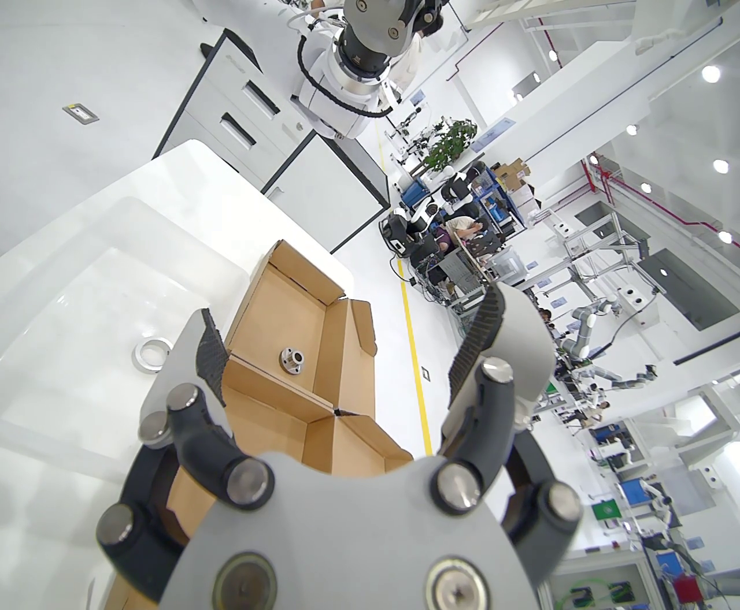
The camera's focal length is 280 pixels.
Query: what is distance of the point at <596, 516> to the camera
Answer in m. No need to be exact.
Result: 5.01 m
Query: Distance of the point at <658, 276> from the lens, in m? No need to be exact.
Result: 3.43 m
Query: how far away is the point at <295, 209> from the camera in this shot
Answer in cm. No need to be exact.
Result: 110 cm
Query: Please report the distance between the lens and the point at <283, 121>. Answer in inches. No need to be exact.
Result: 36 in
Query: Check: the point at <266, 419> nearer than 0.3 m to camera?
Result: no
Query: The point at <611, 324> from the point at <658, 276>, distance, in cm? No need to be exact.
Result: 134 cm
